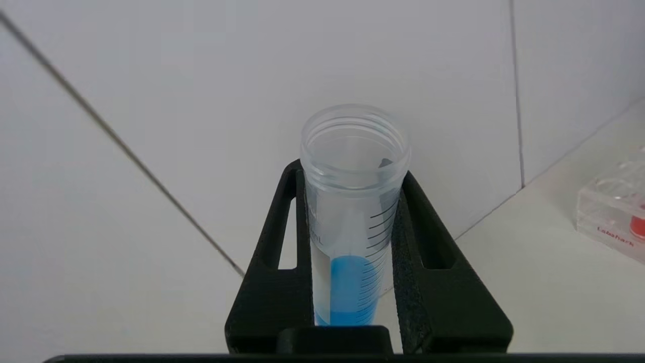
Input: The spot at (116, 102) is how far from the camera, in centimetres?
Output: 23.6cm from the camera.
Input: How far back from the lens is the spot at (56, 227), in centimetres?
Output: I'd say 26.1cm.
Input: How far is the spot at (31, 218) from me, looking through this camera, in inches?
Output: Roughly 9.9in.
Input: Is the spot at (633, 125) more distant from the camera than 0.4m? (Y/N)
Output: Y
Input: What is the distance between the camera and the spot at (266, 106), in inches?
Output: 11.0in, roughly.
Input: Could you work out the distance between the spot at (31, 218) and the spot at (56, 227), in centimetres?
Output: Approximately 1.7cm.
